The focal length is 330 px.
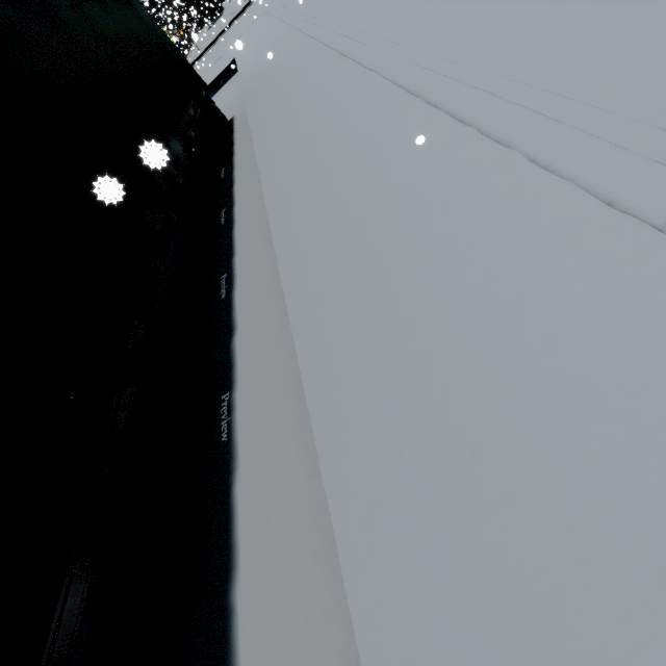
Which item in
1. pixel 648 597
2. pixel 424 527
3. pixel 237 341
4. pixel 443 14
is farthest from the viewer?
pixel 443 14

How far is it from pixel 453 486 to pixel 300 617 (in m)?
1.59

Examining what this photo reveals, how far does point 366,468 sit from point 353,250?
212 centimetres

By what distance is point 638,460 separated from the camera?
1.48 meters

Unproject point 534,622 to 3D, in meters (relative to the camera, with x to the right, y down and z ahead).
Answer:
(0.86, 1.24, 1.42)

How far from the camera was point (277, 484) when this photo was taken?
307 cm

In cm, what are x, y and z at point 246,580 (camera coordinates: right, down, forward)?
(-72, 206, 277)

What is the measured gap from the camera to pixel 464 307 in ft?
7.72

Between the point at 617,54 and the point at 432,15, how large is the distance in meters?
4.34

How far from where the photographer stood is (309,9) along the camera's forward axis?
1277cm

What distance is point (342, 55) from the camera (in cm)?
679

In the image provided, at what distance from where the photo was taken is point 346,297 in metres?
3.10

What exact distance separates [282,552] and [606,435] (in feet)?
7.96

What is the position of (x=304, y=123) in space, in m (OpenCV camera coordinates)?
(-0.52, -3.81, 6.05)

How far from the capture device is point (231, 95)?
14.3 m

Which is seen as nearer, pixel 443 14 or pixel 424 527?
pixel 424 527

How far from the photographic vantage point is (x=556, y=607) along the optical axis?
141cm

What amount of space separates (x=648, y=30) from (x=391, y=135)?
7.89 ft

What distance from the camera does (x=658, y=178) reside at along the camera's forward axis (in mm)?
2004

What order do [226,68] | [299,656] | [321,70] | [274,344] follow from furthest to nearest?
1. [226,68]
2. [321,70]
3. [274,344]
4. [299,656]

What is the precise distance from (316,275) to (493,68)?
3.41 metres

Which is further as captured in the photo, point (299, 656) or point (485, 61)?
point (485, 61)

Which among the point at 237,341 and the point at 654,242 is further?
the point at 237,341
